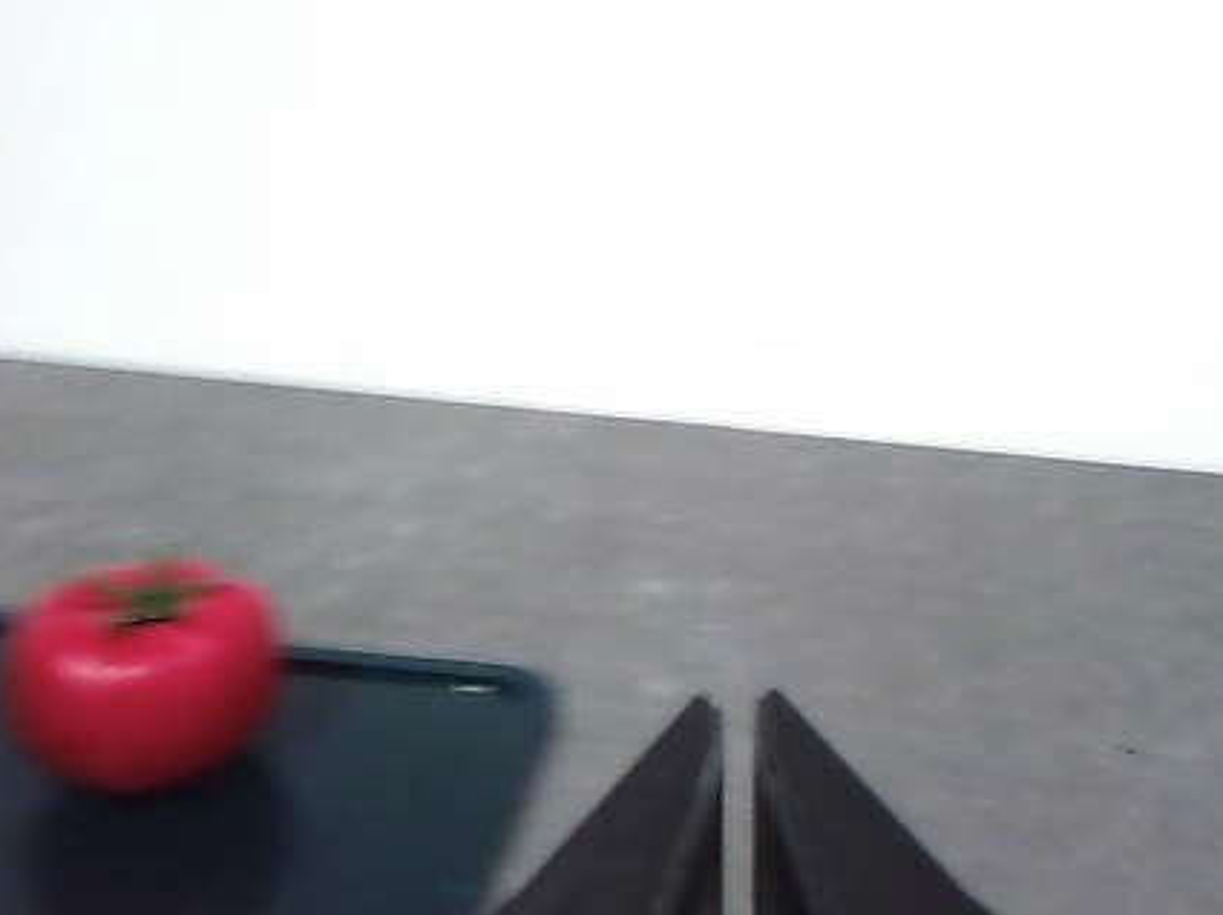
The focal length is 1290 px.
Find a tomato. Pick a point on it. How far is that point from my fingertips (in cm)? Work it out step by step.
Where the fingertips would meet: at (741, 739), depth ≈ 12.3 cm
Tomato: at (142, 668), depth ≈ 40.7 cm
Ahead = object depth − fingertip depth = 40.7 − 12.3 = 28.4 cm
Right of the fingertips ≈ -18.5 cm
Down from the fingertips ≈ 4.6 cm
Distance = √(ahead² + right² + down²) = √(28.4² + (-18.5)² + 4.6²) = 34.2 cm
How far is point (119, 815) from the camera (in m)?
0.425
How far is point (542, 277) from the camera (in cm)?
74.5
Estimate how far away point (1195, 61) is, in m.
0.677
